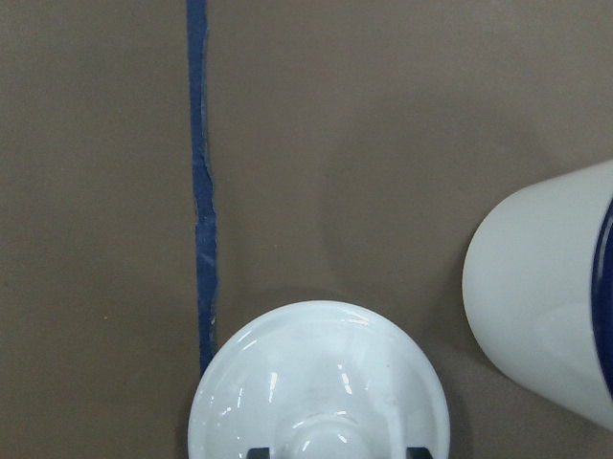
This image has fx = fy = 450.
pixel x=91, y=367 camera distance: 7.6 inches
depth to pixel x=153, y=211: 7.8 inches
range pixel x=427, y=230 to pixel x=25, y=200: 7.1 inches
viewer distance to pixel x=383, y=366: 7.1 inches
